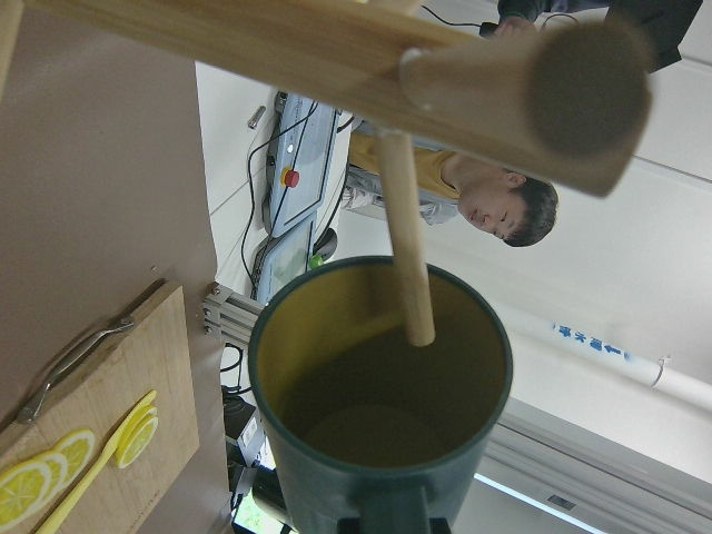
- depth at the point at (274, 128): 84 centimetres
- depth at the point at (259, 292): 99 centimetres
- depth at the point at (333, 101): 12 centimetres
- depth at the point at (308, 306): 18 centimetres
